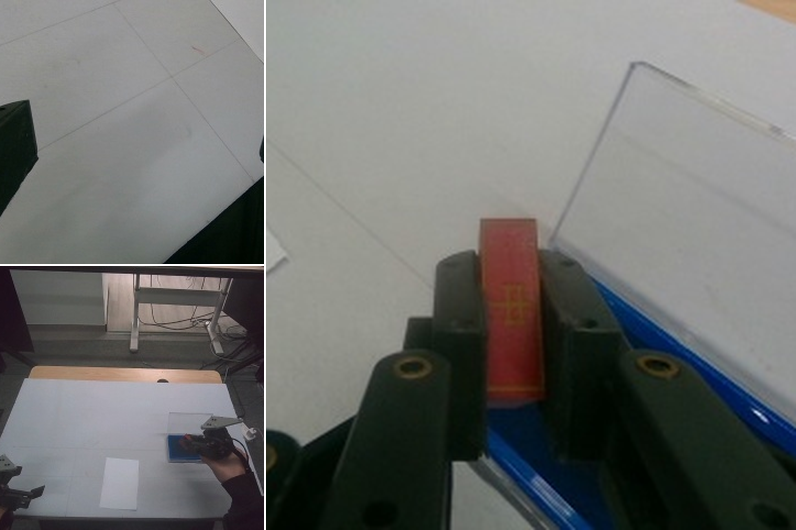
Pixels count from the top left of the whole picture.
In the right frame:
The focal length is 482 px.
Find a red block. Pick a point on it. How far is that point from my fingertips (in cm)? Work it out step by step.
Where the fingertips would meet: pixel (499, 292), depth ≈ 11.2 cm
Red block: pixel (509, 303), depth ≈ 9.1 cm
Ahead = object depth − fingertip depth = 9.1 − 11.2 = -2.1 cm
Right of the fingertips ≈ 0.0 cm
Down from the fingertips ≈ 0.1 cm
Total distance = √(ahead² + right² + down²) = √((-2.1)² + 0.0² + 0.1²) = 2.1 cm
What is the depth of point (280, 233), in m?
0.245
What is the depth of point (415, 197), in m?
0.252
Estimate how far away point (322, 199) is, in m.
0.255
